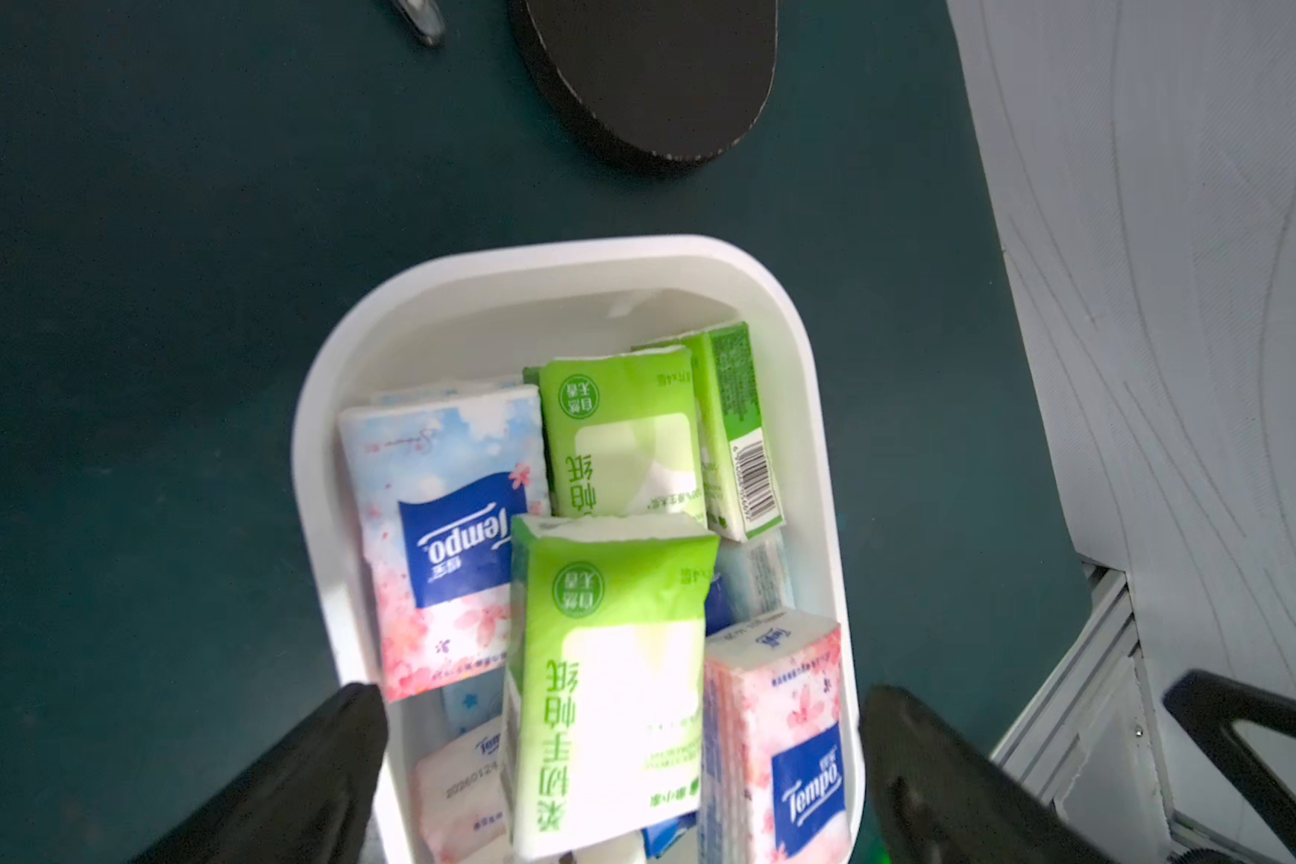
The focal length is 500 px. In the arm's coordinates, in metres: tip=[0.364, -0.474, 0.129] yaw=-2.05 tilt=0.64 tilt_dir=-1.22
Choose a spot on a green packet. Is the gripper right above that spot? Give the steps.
Green packet: pixel (605, 681)
Where the gripper would land: (577, 662)
Offset right in the image ~ 0.007 m
Offset up in the image ~ -0.007 m
Image right, in the arm's axes = (cos(yaw), sin(yaw)) = (cos(-2.05), sin(-2.05)) = (-0.461, -0.887)
Image up, in the arm's axes = (-sin(yaw), cos(yaw)) = (0.887, -0.461)
Move = offset right * image right + offset up * image up = 0.007 * (-0.461, -0.887) + (-0.007) * (0.887, -0.461) = (-0.009, -0.003) m
New position = tip + move = (0.364, -0.474) + (-0.009, -0.003) = (0.355, -0.477) m
Distance to move = sqrt((-0.009)**2 + (-0.003)**2) = 0.009 m
Lined up (within 0.02 m)? 0.009 < 0.02, so yes
